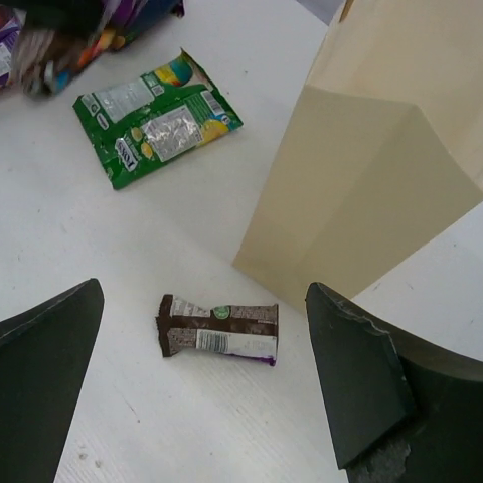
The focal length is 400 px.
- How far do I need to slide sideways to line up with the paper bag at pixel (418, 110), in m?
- right: 0.095 m
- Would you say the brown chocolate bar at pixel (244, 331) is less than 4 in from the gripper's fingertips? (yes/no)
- no
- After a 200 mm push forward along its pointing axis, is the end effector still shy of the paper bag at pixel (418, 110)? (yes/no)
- no
